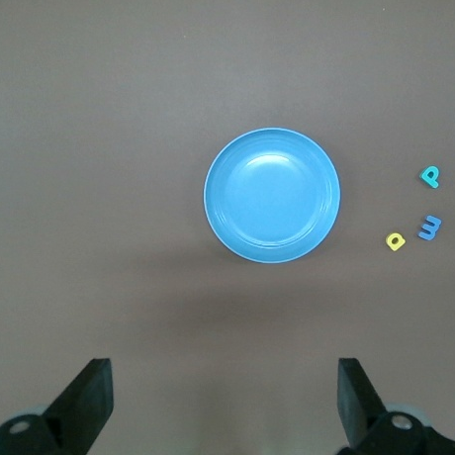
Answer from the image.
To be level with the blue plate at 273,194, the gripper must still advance 42 cm.
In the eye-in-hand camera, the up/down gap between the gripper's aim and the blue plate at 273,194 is 7 cm up.
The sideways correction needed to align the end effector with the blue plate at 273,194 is 4 cm right.
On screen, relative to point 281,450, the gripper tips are higher.
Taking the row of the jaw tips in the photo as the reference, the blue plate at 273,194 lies above it.
